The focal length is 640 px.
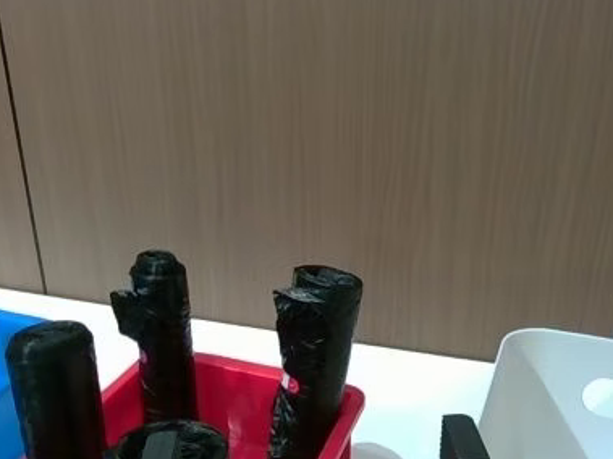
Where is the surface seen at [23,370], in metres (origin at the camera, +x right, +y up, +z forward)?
(-0.147, -0.074, 0.326)

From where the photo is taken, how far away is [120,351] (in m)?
0.642

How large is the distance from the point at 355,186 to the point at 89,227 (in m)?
0.306

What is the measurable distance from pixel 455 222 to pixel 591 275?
12.7cm

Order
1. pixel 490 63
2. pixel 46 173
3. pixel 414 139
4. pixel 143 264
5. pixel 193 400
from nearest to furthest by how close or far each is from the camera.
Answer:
pixel 143 264
pixel 193 400
pixel 490 63
pixel 414 139
pixel 46 173

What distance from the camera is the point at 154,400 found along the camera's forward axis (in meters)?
0.460

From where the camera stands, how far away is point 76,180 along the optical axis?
2.253 ft

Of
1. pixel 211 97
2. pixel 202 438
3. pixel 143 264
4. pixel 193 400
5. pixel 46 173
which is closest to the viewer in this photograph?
pixel 202 438

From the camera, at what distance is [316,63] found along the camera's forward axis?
57.3 cm

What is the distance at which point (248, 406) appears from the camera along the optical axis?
48.5 centimetres

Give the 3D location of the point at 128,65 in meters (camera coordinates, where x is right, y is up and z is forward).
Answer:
(-0.175, 0.161, 0.624)

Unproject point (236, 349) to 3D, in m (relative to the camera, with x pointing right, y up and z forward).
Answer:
(-0.071, -0.123, 0.645)

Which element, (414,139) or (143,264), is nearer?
(143,264)

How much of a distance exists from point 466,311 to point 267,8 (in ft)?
1.102

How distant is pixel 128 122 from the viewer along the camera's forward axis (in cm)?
64.5

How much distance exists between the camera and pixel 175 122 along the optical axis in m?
0.631

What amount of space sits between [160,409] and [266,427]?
0.267ft

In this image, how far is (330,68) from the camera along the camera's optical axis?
0.570m

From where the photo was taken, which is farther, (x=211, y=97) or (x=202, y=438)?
(x=211, y=97)

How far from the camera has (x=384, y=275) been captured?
0.624m

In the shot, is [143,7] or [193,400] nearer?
[193,400]

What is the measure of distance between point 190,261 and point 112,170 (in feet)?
0.412

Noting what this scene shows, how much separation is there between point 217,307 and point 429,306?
0.747ft
